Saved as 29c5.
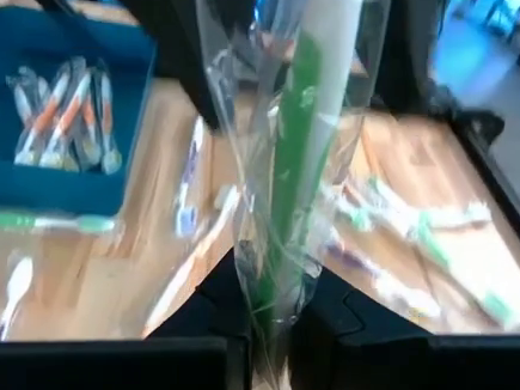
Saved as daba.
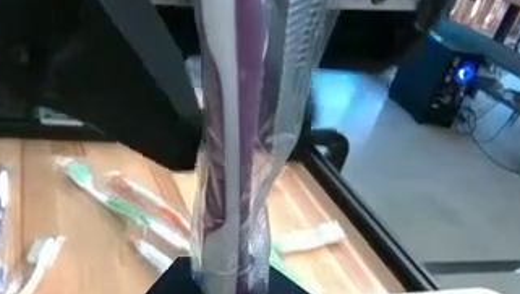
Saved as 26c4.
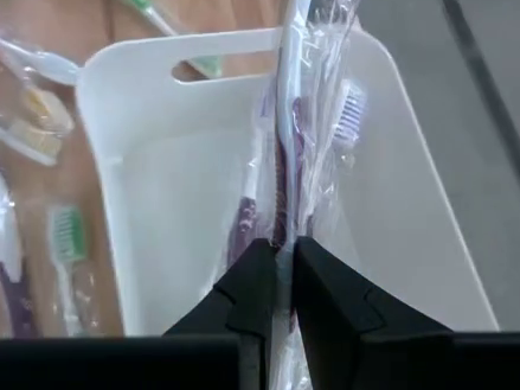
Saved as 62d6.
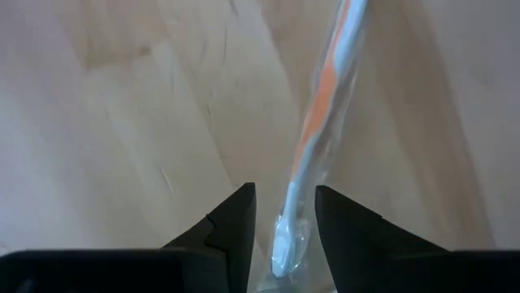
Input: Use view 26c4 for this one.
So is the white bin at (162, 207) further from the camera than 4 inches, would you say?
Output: Yes
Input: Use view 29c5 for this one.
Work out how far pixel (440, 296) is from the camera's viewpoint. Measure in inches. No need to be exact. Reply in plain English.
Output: Roughly 15 inches from the viewpoint.
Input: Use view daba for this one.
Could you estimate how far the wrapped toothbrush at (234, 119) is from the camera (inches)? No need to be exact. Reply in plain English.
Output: It's 3 inches away.
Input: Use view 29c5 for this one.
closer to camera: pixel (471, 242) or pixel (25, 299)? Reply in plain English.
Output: The closer one is pixel (25, 299).
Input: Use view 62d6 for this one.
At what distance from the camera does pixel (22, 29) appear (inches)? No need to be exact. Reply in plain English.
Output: It's about 5 inches away.
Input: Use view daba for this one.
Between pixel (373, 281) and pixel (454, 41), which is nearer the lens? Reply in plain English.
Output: Pixel (373, 281), by the look of it.
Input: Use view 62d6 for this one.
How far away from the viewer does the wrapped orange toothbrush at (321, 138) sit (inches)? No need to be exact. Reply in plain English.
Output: The wrapped orange toothbrush at (321, 138) sits about 5 inches away.
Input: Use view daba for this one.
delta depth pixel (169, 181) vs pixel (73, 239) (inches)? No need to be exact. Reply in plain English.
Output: The gap is 5 inches.
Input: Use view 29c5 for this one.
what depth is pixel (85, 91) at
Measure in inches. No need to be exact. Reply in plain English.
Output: Roughly 17 inches.
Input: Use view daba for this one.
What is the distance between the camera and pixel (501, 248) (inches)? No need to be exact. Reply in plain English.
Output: The depth is 96 inches.
